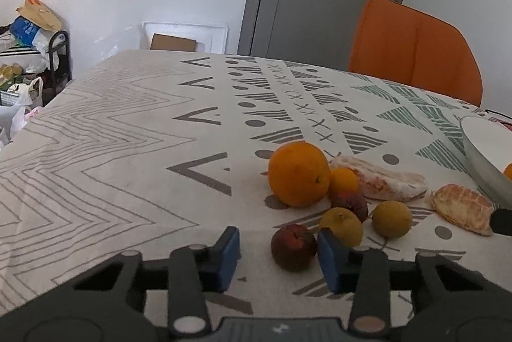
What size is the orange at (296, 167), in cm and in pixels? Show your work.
Physical size ≈ 4.2 cm
Edges: (289, 143), (308, 206)
Apparent size = √((308 − 289)² + (206 − 143)²) = 66 px
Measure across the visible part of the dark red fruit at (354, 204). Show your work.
Physical size ≈ 2.5 cm
Edges: (334, 194), (368, 211)
Apparent size = √((368 − 334)² + (211 − 194)²) = 38 px
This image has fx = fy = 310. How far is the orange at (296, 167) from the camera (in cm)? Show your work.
Depth = focal length × physical size ÷ apparent size = 310 × 4.2 ÷ 66 = 19.7 cm
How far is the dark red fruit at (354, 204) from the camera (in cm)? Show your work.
Depth = focal length × physical size ÷ apparent size = 310 × 2.5 ÷ 38 = 20.4 cm
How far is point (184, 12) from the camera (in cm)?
141.8
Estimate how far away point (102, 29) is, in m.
1.35
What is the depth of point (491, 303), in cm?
5.7
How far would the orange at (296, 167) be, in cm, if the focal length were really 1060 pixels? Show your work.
Depth = focal length × physical size ÷ apparent size = 1060 × 4.2 ÷ 66 = 67.5 cm
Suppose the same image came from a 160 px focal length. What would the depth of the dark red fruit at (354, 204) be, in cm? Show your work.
Depth = focal length × physical size ÷ apparent size = 160 × 2.5 ÷ 38 = 10.5 cm
